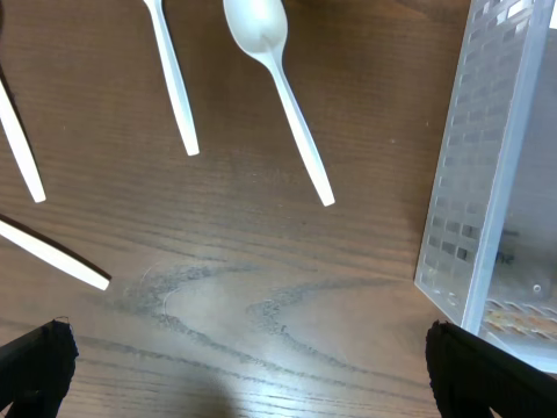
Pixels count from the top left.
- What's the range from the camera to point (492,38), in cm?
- It's 23.0 cm away.
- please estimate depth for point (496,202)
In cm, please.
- I'd say 19.0 cm.
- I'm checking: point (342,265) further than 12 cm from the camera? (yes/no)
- yes
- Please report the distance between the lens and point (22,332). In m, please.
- Around 0.262 m.
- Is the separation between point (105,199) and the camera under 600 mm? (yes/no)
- yes
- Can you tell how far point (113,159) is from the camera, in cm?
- 25.5 cm.
